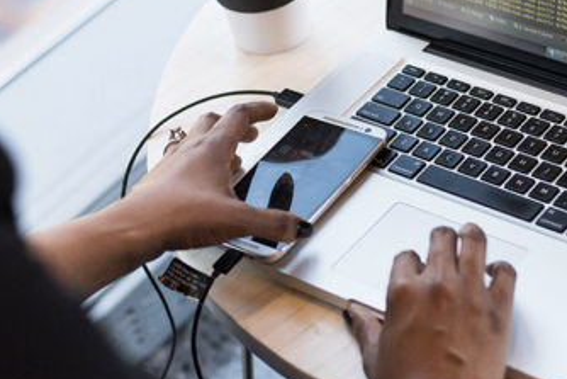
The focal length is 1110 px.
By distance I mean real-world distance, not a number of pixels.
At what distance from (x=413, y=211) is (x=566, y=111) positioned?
0.60 feet

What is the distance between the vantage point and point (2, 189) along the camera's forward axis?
55cm

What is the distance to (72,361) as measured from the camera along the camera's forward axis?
0.53 metres

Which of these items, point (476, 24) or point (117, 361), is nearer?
point (117, 361)

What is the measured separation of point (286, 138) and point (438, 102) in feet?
0.49

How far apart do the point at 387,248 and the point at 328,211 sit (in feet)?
0.22

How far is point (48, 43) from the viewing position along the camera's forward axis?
1876 mm

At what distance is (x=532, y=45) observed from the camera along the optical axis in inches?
40.9

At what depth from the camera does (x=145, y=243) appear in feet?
3.12

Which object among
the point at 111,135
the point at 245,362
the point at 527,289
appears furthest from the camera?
the point at 111,135

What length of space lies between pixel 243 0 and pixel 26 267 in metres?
0.65

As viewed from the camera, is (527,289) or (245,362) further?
(245,362)

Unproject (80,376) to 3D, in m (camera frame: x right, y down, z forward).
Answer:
(-0.09, 0.09, 0.53)

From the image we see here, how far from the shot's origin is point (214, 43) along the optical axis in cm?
123

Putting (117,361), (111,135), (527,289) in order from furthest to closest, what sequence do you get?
(111,135) > (527,289) > (117,361)

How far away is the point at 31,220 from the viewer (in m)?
1.79

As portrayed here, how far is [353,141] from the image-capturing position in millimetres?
1002

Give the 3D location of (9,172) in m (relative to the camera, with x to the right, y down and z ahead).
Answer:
(-0.13, -0.01, 0.55)

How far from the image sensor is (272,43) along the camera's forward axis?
1.18m

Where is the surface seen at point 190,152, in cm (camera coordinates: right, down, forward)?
(-8, -3, 100)

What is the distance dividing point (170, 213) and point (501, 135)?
304 millimetres

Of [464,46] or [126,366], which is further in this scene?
[464,46]

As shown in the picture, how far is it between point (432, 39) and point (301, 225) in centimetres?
29
